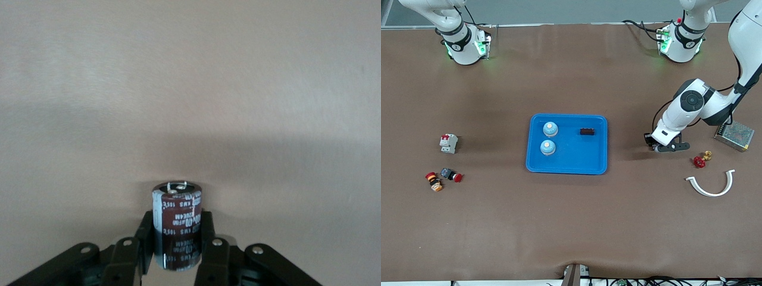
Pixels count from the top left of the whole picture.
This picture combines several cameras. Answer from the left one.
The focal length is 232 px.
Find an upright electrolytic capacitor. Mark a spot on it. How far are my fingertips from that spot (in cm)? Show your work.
Where the fingertips would meet: pixel (178, 232), depth ≈ 16.4 cm
Upright electrolytic capacitor: pixel (177, 224), depth ≈ 12.9 cm
Forward = object depth − fingertip depth = 12.9 − 16.4 = -3.5 cm
Right of the fingertips ≈ 0.2 cm
Down from the fingertips ≈ -1.8 cm
Distance = √(forward² + right² + down²) = √((-3.5)² + 0.2² + (-1.8)²) = 3.9 cm
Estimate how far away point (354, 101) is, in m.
0.157
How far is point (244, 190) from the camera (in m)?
0.161
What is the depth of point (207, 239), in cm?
12.4
